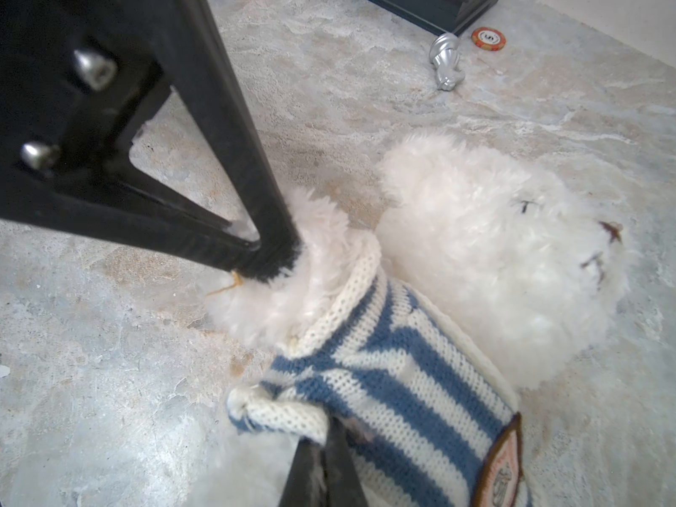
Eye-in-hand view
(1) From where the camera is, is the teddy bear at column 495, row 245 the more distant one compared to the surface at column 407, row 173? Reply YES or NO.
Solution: NO
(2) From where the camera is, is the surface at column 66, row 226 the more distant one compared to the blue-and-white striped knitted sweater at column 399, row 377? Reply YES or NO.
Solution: NO
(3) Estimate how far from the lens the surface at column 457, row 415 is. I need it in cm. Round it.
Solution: 10 centimetres
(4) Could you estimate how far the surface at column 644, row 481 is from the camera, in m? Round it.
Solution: 0.18 metres
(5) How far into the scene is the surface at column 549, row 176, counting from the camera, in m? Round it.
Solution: 0.15 metres
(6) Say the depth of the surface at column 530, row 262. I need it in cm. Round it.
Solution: 13 centimetres
